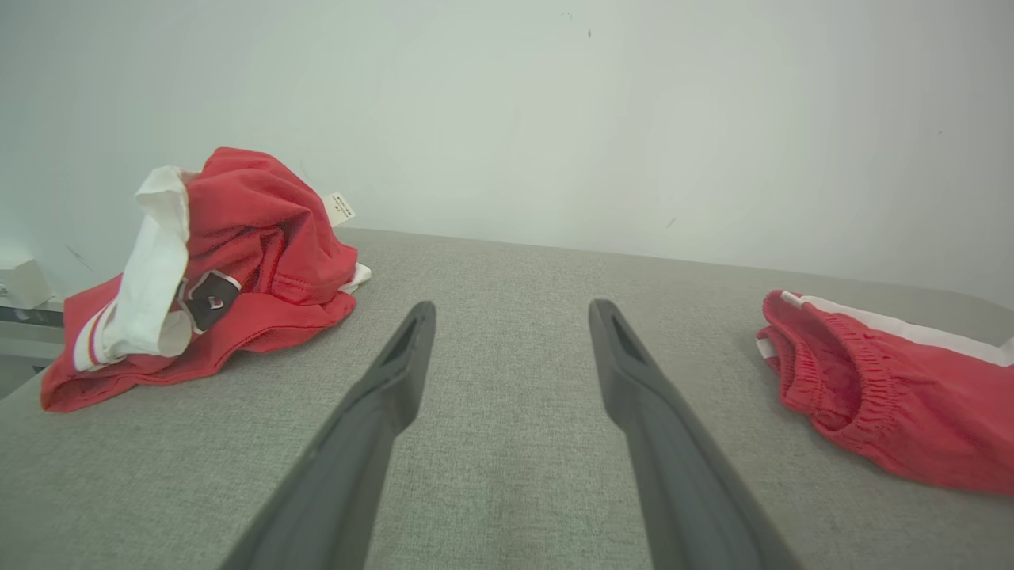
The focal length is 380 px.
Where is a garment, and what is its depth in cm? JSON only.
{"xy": [241, 264], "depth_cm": 23.2}
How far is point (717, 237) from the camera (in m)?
0.620
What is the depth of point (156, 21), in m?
0.478
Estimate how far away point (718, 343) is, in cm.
30.3
